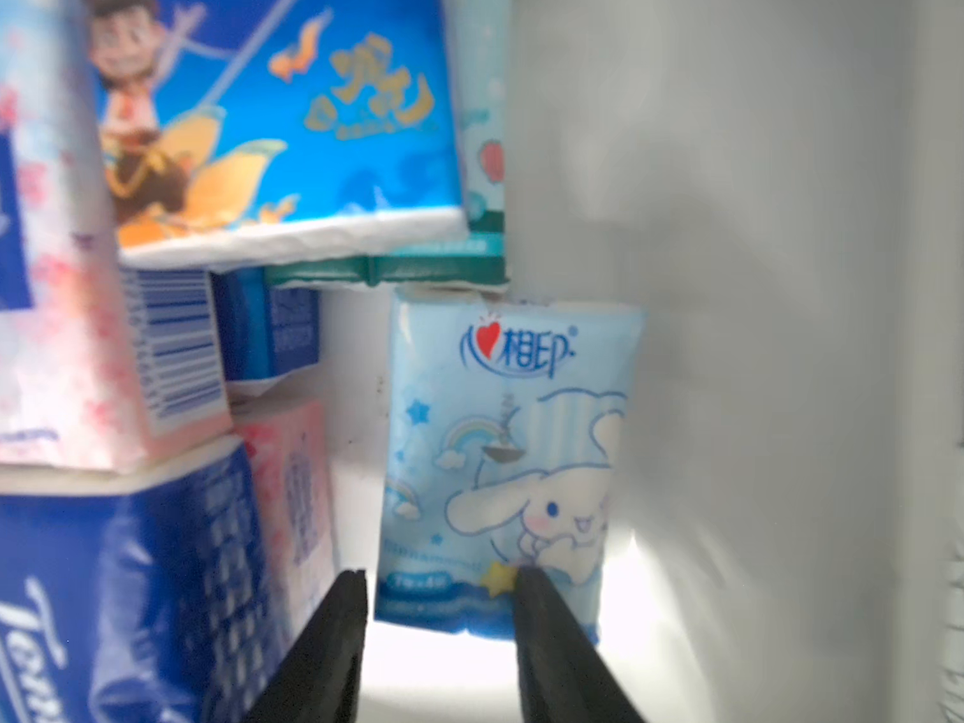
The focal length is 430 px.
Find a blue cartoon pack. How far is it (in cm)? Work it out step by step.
Pixel: (511, 379)
Opposite edges: (492, 636), (519, 304)
Apparent size = sqrt((519 - 492)^2 + (636 - 304)^2) = 333 px
Real size: about 6.5 cm
Depth = focal length * real size / apparent size = 430 * 6.5 / 333 = 8.4 cm
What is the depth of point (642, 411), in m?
0.112
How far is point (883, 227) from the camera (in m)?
0.096
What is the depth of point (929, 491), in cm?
10.2
